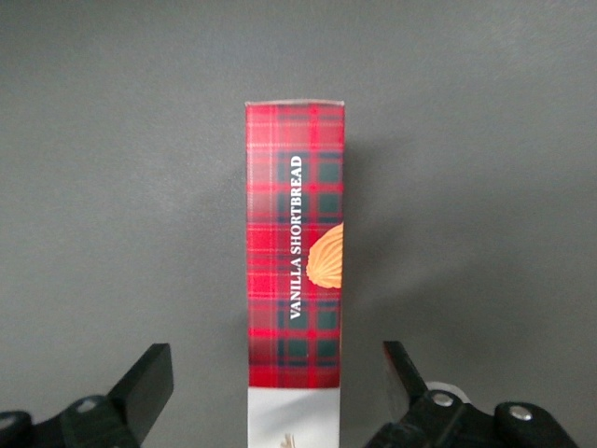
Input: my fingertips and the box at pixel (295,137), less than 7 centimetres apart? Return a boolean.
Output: False
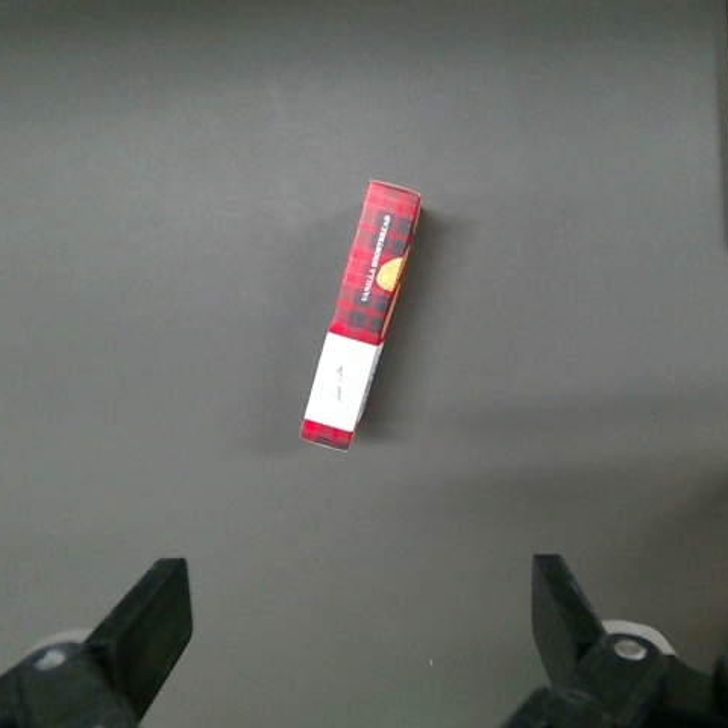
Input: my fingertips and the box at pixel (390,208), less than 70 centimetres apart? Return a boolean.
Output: True
